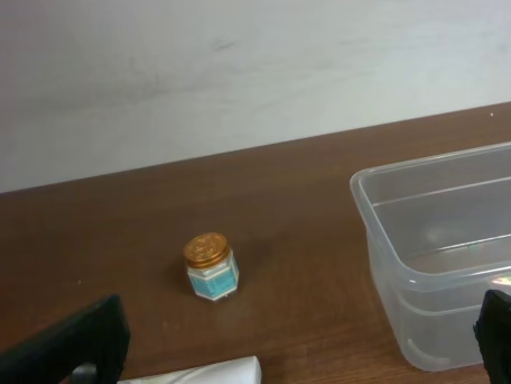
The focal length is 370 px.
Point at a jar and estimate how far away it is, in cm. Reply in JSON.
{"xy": [213, 273], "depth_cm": 31.5}
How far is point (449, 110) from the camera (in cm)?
63.7
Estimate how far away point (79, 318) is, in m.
0.078
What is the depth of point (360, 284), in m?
0.327
